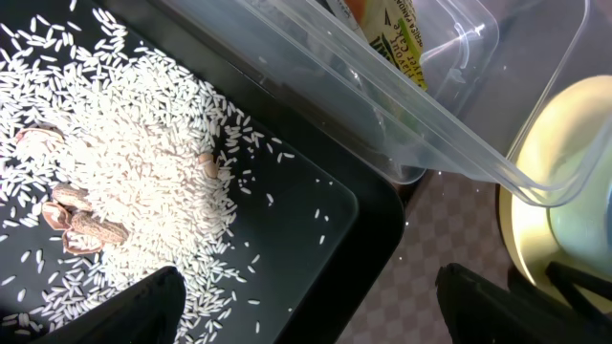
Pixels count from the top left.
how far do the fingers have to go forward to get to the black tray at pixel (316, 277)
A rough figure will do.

8 cm.

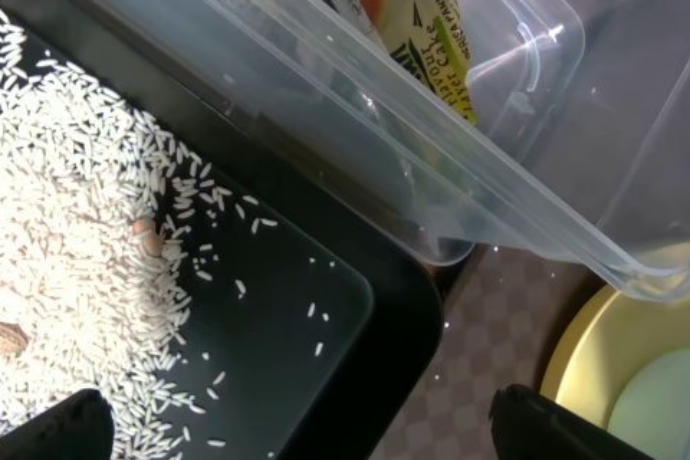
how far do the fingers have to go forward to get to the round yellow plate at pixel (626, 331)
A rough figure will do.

12 cm.

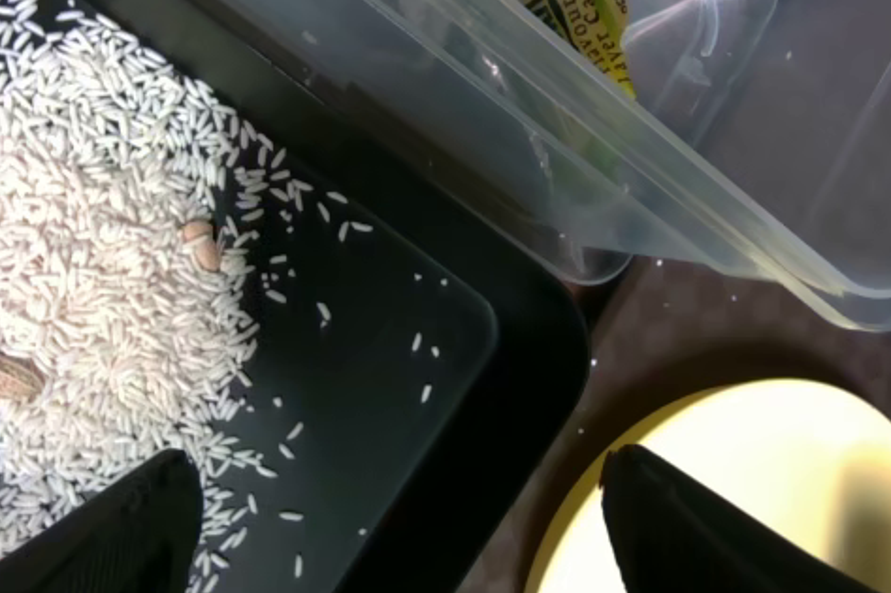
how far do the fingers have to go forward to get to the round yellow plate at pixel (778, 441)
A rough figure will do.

11 cm.

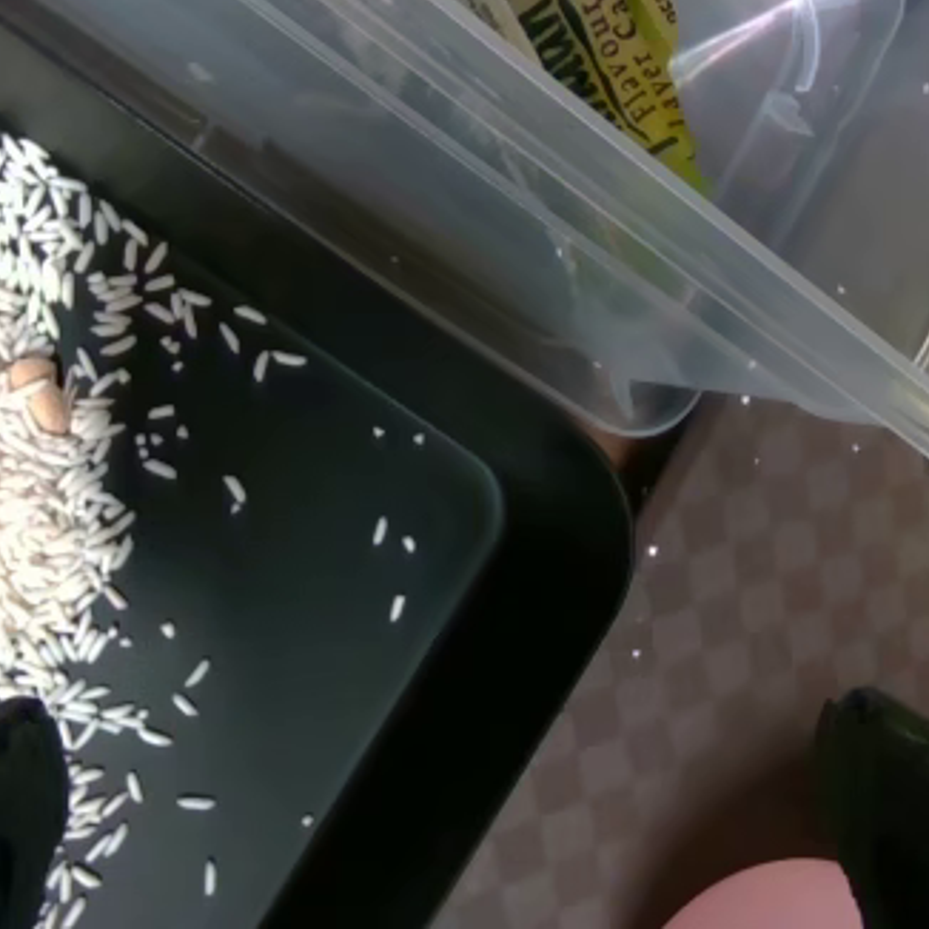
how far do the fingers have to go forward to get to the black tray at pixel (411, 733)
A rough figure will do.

8 cm.

